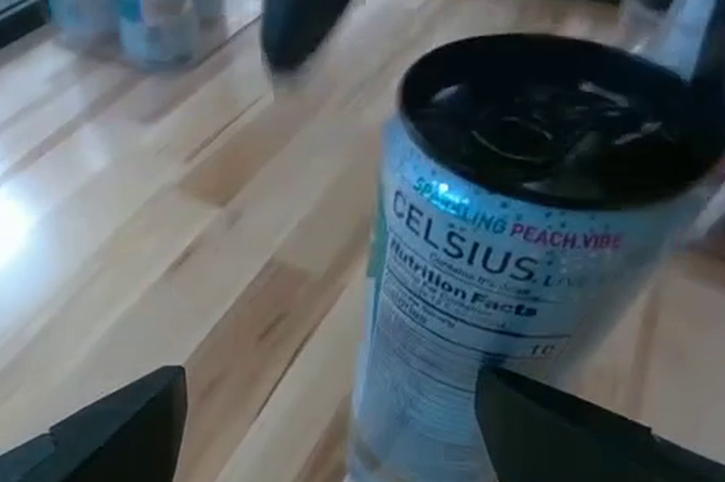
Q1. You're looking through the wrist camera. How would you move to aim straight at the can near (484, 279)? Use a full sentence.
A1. The horizontal and vertical correction to target the can is 25 millimeters right and 26 millimeters up.

